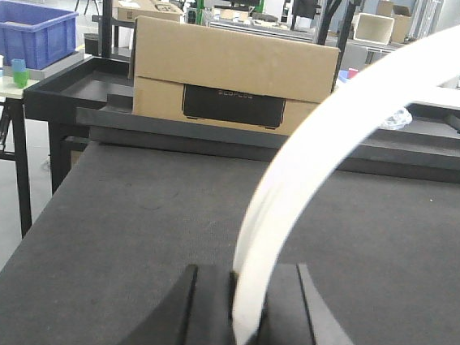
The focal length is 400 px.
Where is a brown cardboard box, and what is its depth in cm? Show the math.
Location: (225, 79)
Edge pixels: (223, 125), (238, 32)
Size in pixels = √((238 − 223)² + (125 − 32)²) = 94 px
Actual size ≈ 20.8 cm
Depth = focal length × actual size ÷ size in pixels = 400 × 20.8 ÷ 94 = 88.5 cm
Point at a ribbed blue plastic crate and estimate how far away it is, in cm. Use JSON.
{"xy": [36, 34], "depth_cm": 133.4}
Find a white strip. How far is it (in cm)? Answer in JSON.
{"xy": [351, 113], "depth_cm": 8.7}
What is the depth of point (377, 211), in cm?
84.9
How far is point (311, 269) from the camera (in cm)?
64.0
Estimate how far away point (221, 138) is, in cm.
93.6
